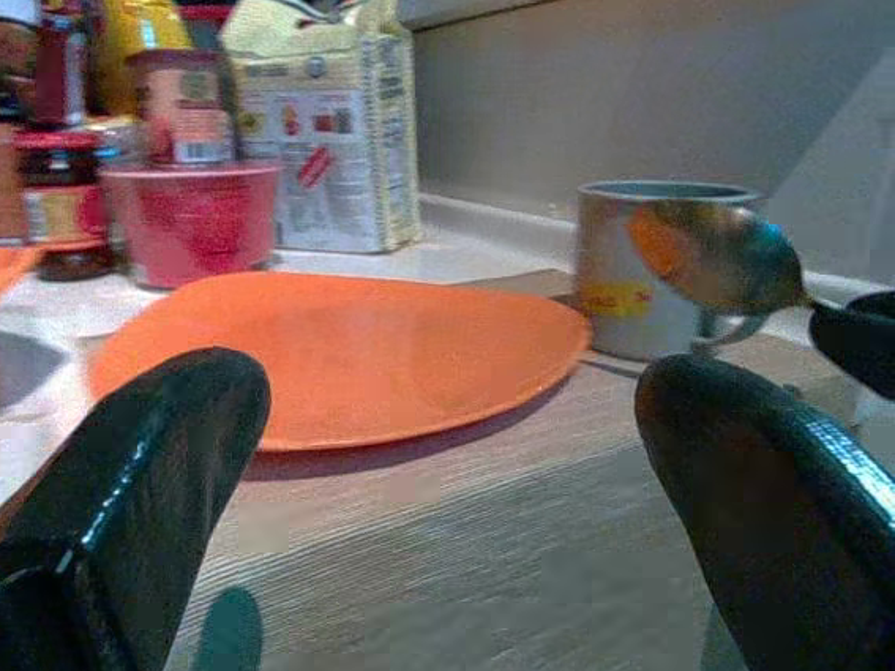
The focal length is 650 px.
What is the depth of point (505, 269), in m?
0.491
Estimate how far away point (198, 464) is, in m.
0.079
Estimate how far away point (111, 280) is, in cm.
47.2
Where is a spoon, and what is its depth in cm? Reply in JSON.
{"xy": [728, 261], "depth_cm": 23.7}
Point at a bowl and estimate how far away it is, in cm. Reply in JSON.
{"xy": [194, 223], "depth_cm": 42.1}
